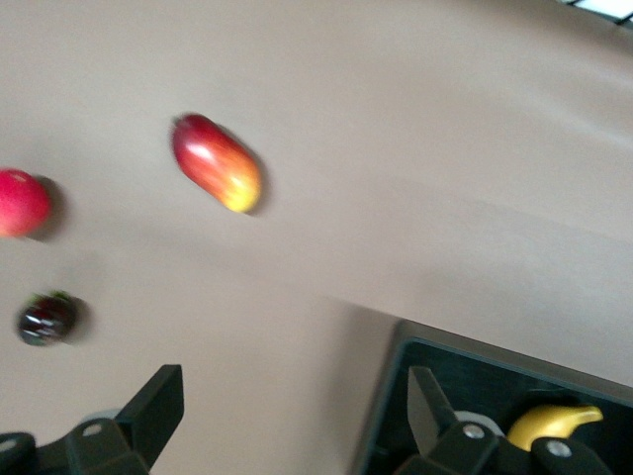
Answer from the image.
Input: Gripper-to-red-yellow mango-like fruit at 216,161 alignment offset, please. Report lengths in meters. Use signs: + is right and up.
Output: (-0.098, 0.124)
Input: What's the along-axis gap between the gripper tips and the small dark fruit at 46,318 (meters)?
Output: 0.272
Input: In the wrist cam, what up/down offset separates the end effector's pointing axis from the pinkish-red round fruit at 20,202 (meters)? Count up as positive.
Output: 0.083
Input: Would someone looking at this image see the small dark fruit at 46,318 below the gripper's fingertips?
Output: no
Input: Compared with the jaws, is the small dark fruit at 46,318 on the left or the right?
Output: left
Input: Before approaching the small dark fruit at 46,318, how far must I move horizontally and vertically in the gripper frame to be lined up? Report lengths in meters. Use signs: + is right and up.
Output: (-0.306, -0.050)
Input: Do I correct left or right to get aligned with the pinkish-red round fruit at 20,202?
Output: left
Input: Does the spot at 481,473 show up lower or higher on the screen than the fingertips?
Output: lower
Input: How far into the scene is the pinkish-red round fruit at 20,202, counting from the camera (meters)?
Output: 0.424
